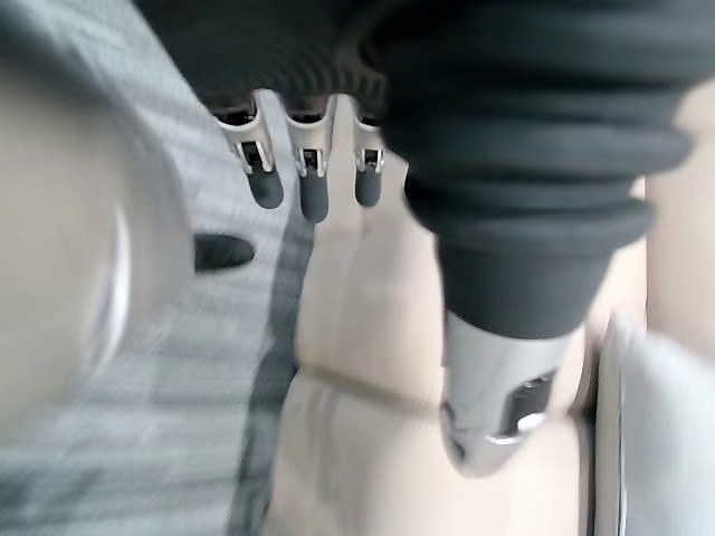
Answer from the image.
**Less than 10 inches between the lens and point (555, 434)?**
no

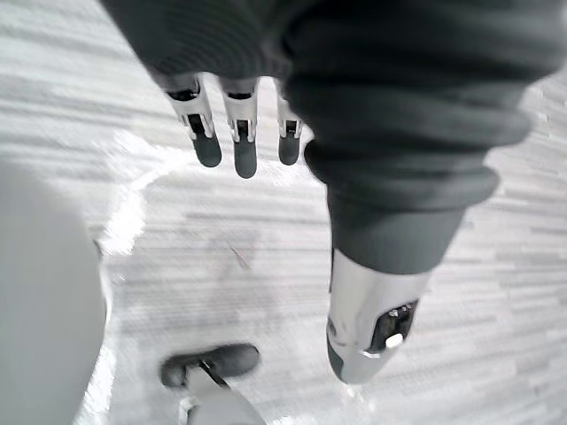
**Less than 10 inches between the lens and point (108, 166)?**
no

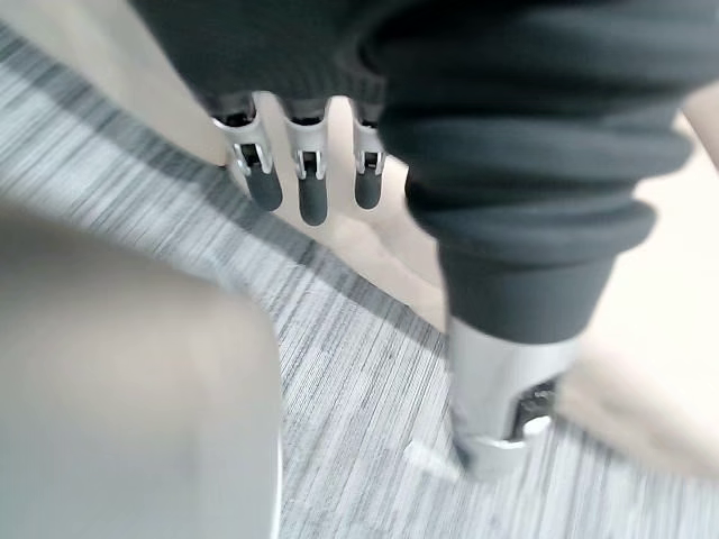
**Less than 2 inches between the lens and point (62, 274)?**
no

